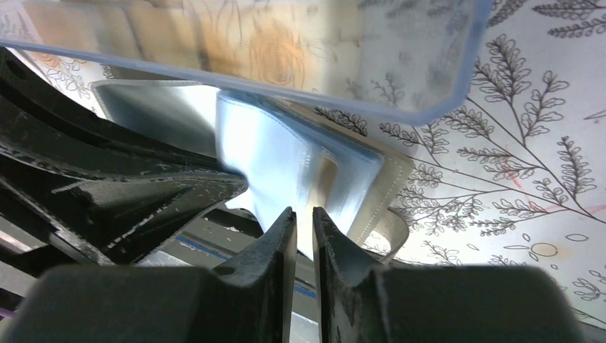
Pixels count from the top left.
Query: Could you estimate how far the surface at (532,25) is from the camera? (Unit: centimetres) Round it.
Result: 8 centimetres
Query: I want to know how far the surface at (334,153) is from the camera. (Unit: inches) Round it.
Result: 6 inches
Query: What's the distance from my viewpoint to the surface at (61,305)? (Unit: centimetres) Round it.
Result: 3 centimetres
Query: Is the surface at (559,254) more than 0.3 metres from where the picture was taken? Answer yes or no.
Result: no
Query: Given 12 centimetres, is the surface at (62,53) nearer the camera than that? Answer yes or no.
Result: no
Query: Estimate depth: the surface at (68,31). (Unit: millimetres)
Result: 180 millimetres
